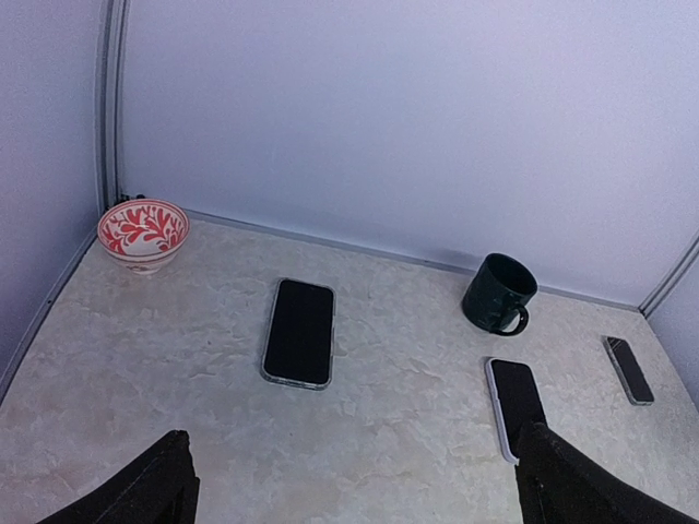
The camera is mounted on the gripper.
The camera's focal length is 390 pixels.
Q: If the gripper were to line up with the phone at [297, 359], would it shift left or right? Tell me briefly.
A: Left for the phone at [297, 359].
Q: Determine if the end effector, advanced 420 mm along its pointing direction, would still be short of the phone at [297, 359]. True or false?
A: false
